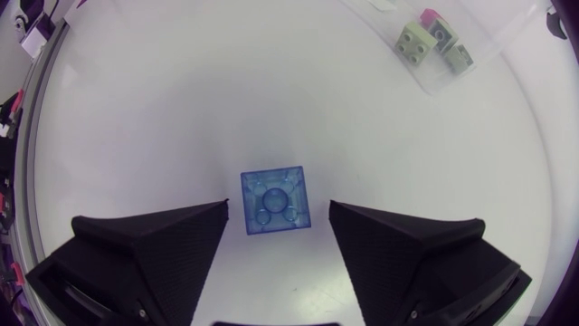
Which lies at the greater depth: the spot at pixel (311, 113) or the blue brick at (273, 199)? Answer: spot at pixel (311, 113)
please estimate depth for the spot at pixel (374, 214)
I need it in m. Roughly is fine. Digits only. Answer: 0.07
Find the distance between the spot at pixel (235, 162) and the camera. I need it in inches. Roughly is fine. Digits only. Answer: 5
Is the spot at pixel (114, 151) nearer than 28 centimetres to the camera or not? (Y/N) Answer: Y
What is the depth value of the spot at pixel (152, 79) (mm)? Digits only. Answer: 143
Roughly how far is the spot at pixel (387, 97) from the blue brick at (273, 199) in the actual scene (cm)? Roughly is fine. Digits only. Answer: 12
